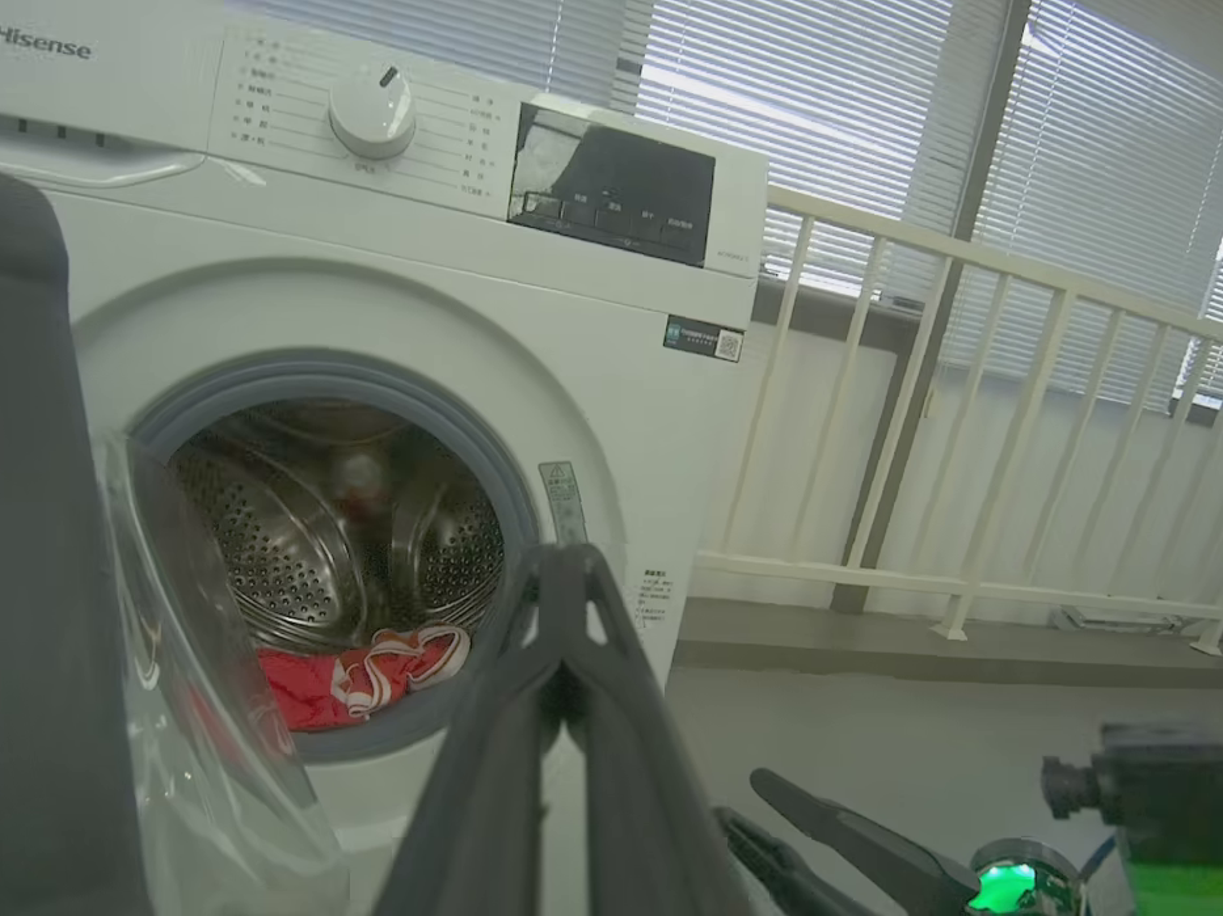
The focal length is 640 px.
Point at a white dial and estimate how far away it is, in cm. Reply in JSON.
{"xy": [371, 114], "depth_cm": 39.6}
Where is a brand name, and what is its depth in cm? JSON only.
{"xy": [42, 43], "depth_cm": 35.3}
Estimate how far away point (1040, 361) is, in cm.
174.7
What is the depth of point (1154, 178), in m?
1.86
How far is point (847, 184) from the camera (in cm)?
166.0
